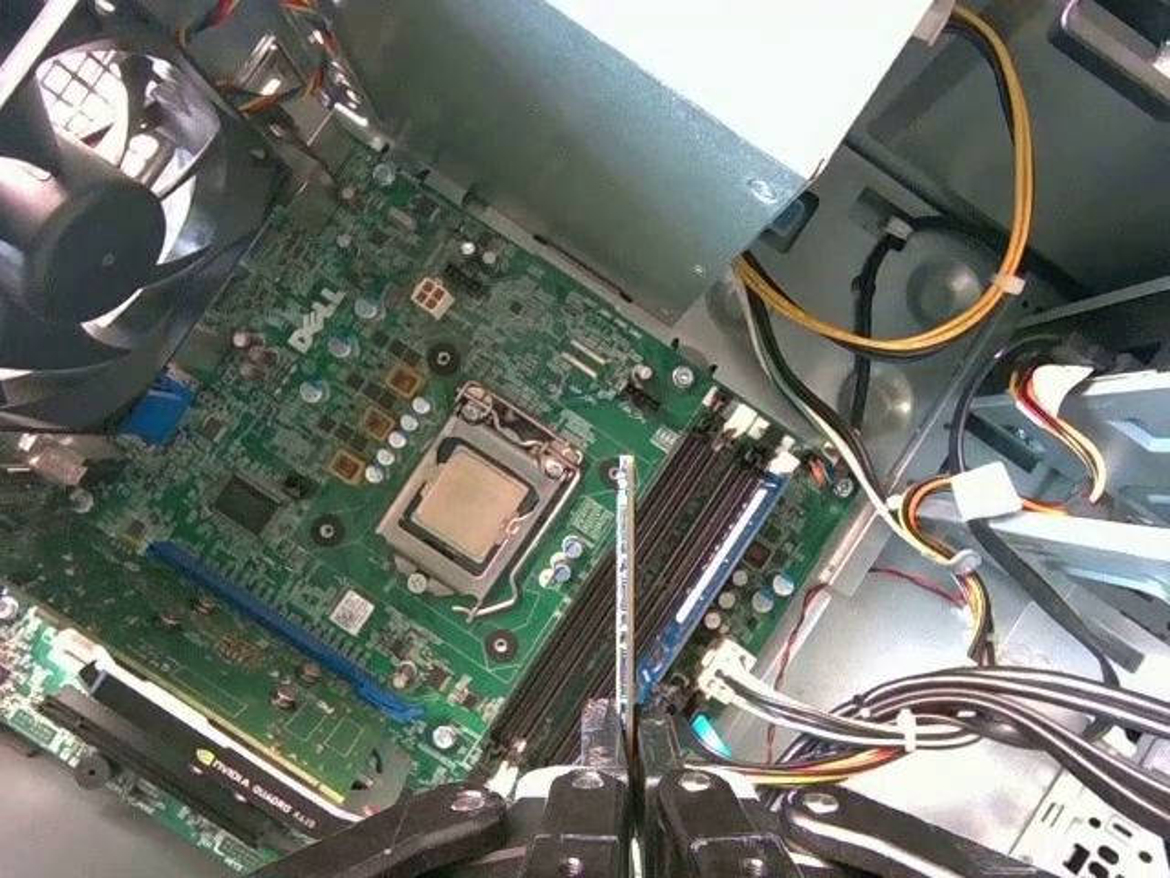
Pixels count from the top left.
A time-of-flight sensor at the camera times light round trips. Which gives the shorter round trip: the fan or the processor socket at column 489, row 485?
the fan
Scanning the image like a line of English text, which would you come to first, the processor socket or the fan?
the fan
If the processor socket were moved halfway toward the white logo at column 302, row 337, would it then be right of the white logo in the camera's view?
yes
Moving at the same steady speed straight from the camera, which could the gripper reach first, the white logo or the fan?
the fan
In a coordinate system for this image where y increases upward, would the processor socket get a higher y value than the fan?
no
